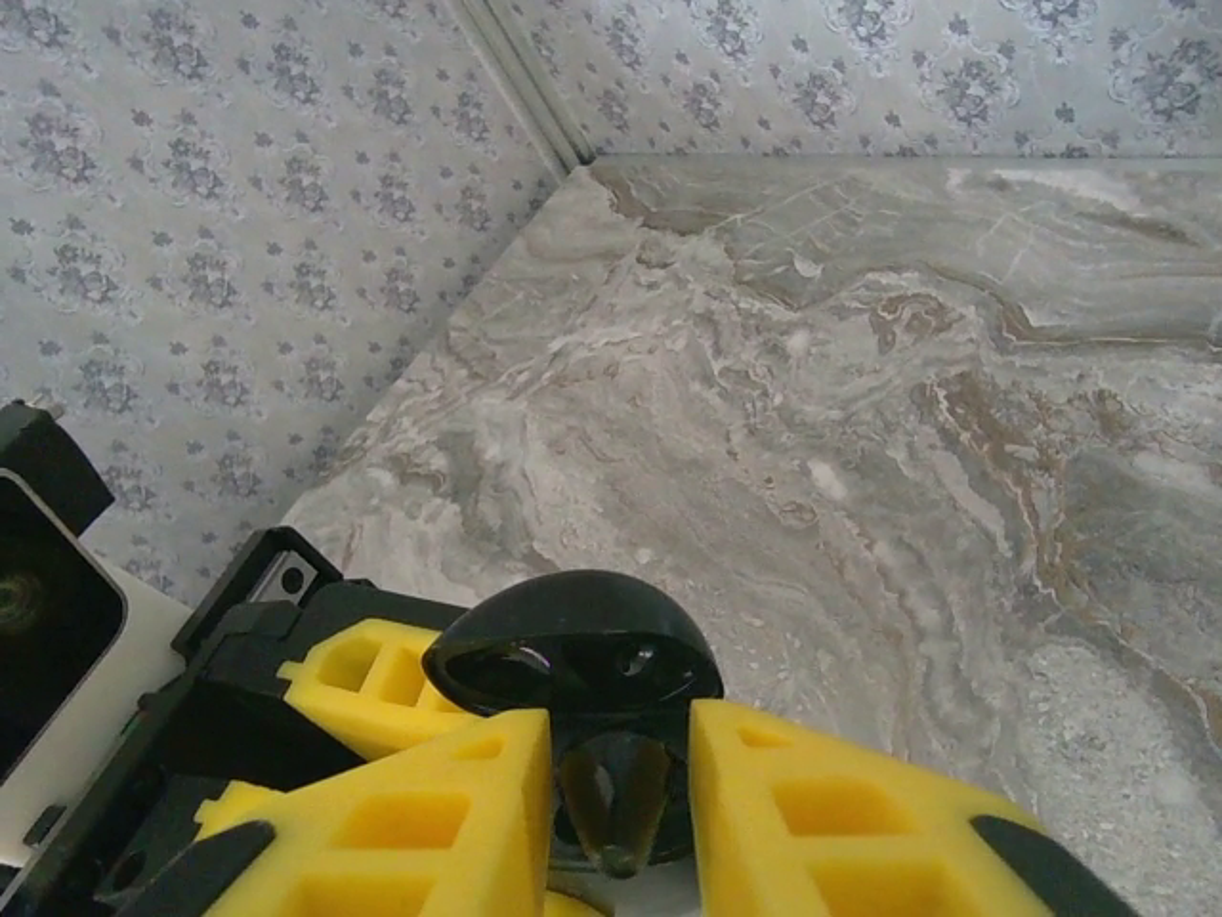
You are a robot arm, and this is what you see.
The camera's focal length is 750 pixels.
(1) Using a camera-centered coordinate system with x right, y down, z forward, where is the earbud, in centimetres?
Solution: 0.0, 4.4, 9.4
